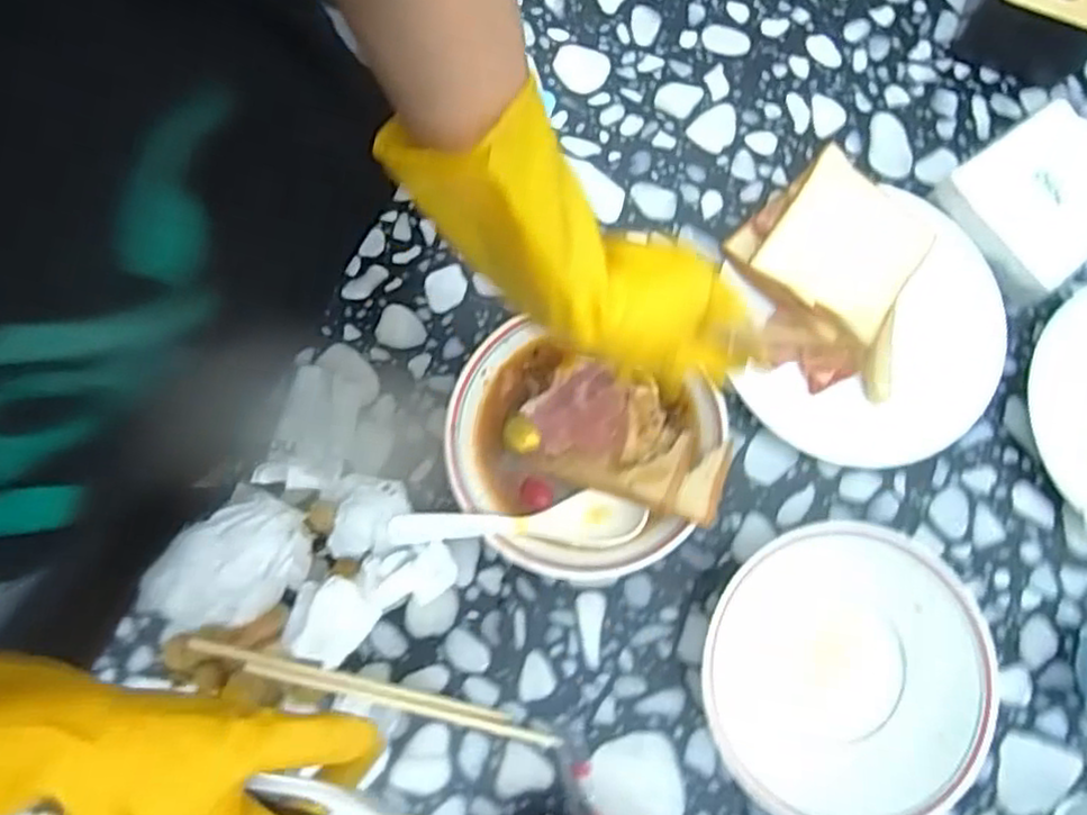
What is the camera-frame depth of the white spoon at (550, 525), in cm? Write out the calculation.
Opposite edges: (391, 519), (649, 519)
Real size across the line of sight ≈ 17.4 cm
Apparent size = 649 - 391 = 258 px
Focal length ≈ 760 px
Depth = focal length · real size / apparent size = 760 · 17.4 / 258 = 51.3 cm
